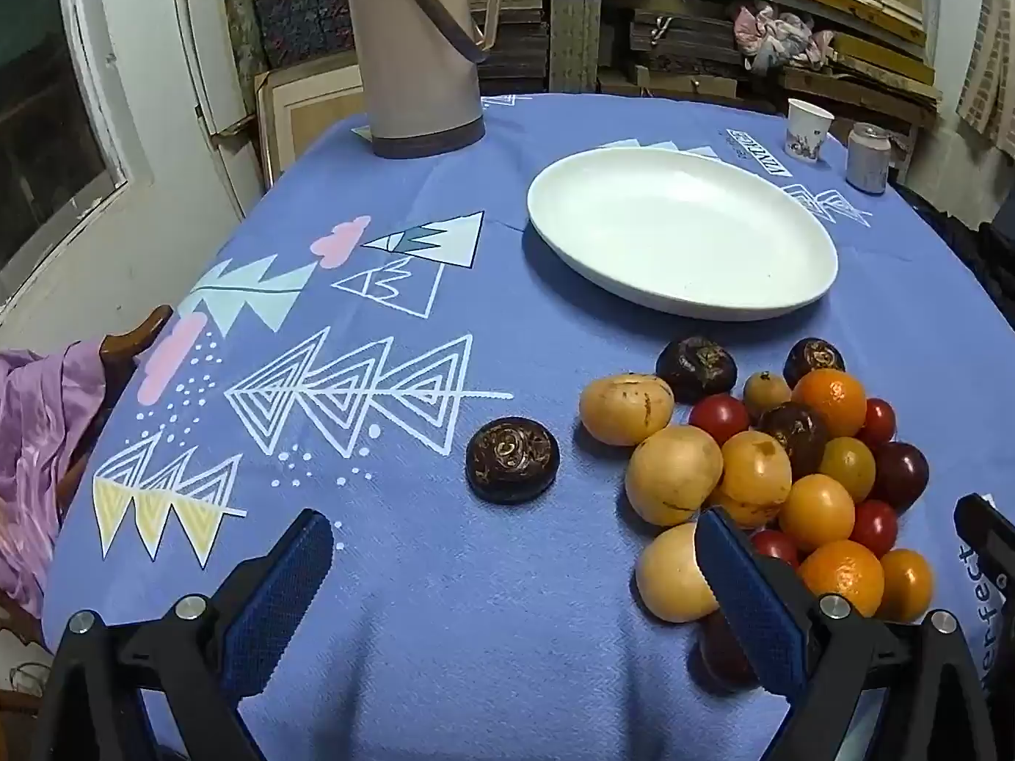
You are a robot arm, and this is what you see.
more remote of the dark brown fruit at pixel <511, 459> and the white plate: the white plate
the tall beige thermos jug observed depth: 16 inches
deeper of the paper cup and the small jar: the paper cup
